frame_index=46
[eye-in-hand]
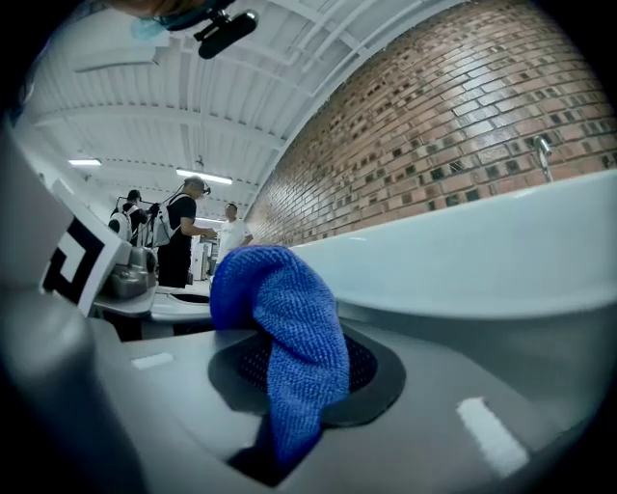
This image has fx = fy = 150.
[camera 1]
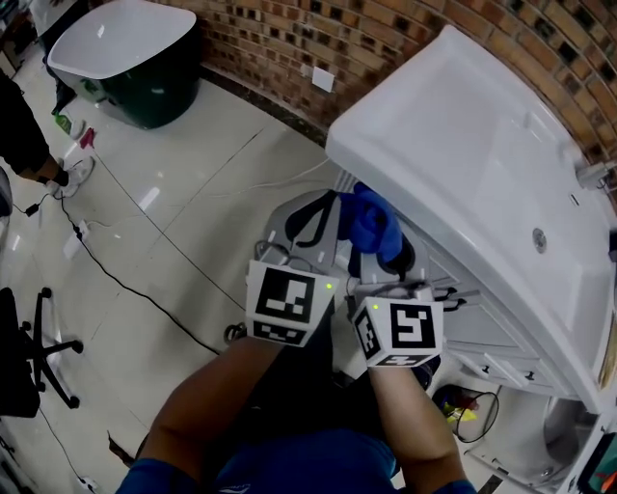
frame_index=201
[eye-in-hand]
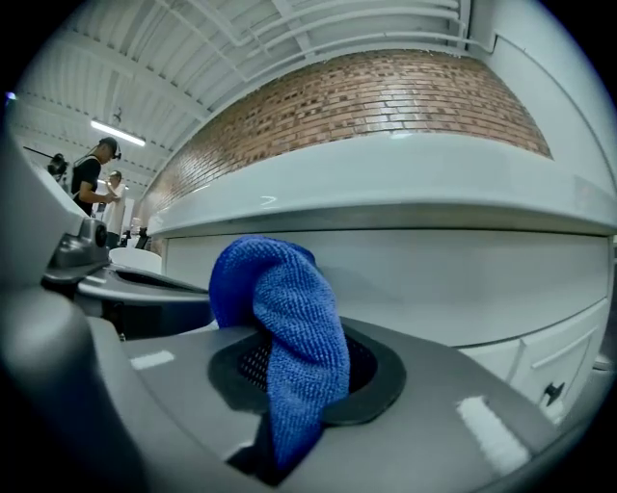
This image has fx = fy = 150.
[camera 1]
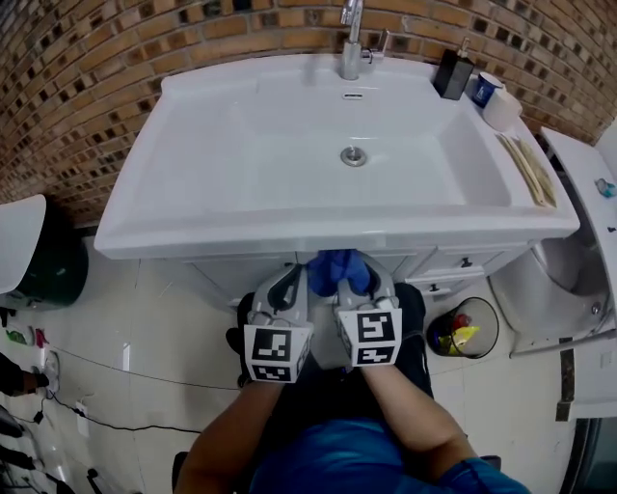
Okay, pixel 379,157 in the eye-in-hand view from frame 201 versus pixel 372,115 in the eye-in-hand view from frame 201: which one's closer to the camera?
pixel 379,157 in the eye-in-hand view from frame 201

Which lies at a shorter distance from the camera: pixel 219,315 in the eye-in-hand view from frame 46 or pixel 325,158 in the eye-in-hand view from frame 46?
pixel 219,315 in the eye-in-hand view from frame 46

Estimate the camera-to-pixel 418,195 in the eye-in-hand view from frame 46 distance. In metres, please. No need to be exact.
0.47 m

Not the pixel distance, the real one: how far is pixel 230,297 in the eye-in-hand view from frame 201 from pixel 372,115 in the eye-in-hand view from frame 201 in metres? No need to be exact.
0.92 m

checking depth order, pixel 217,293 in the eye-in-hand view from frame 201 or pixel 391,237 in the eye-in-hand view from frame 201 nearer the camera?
pixel 217,293 in the eye-in-hand view from frame 201

